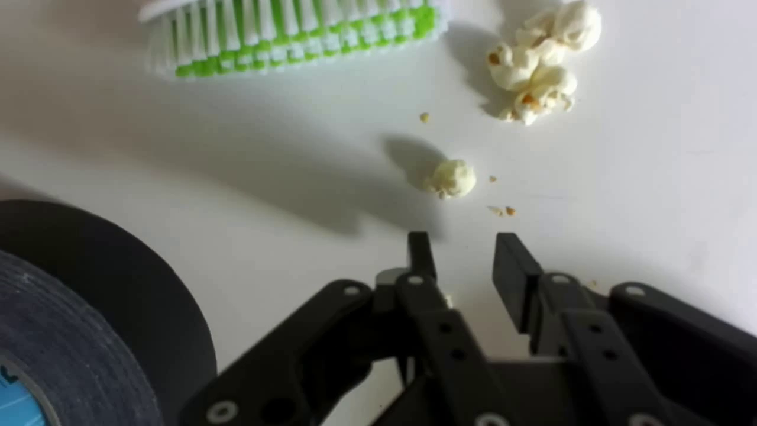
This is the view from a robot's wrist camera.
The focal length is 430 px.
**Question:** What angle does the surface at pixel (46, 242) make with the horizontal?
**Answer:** 87 degrees

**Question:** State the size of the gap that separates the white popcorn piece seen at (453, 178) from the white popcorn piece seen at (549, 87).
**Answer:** 0.9 in

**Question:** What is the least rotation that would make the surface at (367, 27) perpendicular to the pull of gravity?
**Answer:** 77 degrees

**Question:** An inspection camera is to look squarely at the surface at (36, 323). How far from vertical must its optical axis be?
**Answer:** 2 degrees

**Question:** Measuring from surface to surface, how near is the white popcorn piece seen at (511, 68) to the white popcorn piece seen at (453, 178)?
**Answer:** 1.2 in

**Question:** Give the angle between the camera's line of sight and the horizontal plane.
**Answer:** 77 degrees

